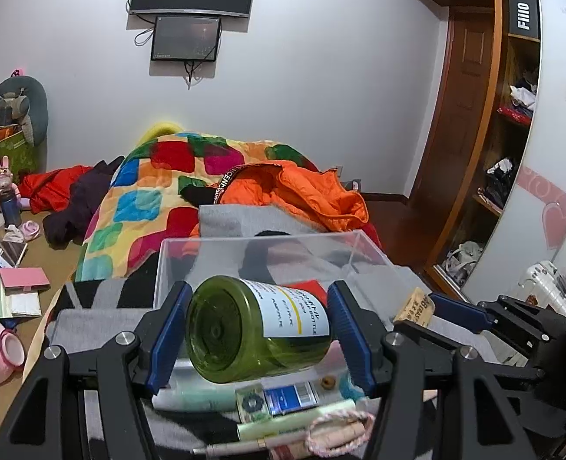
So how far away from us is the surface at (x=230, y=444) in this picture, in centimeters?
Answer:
It's about 15.6 cm away.
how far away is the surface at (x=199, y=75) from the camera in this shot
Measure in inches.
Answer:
Estimated at 55.2 in.
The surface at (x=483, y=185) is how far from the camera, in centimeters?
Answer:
The depth is 120.9 cm.
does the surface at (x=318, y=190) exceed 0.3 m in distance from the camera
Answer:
Yes
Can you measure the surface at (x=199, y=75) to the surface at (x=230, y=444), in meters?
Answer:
Best guess: 1.745 m.
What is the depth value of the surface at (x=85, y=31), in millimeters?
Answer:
Around 937 mm.
